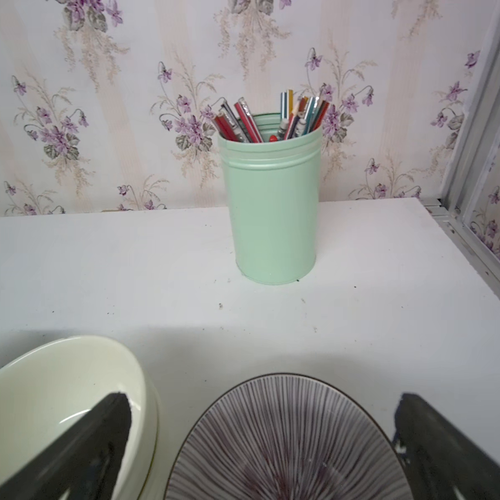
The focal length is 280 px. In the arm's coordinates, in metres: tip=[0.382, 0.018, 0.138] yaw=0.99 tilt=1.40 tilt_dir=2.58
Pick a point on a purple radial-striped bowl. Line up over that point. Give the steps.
Purple radial-striped bowl: at (283, 441)
Spot straight below the gripper: below the picture
Offset right in the picture ≈ 0.009 m
Offset up in the picture ≈ 0.028 m
Picture right, in the arm's axes = (cos(yaw), sin(yaw)) = (cos(0.99), sin(0.99)) = (0.549, 0.836)
Picture up, in the arm's axes = (-sin(yaw), cos(yaw)) = (-0.836, 0.549)
Move = offset right × picture right + offset up × picture up = 0.009 × (0.549, 0.836) + 0.028 × (-0.836, 0.549) = (-0.018, 0.023) m
New position = tip + move = (0.382, 0.018) + (-0.018, 0.023) = (0.364, 0.041) m
Length of the move = √((-0.018)² + 0.023²) = 0.029 m
Lined up already (within 0.02 m)? 0.029 ≥ 0.02, so no
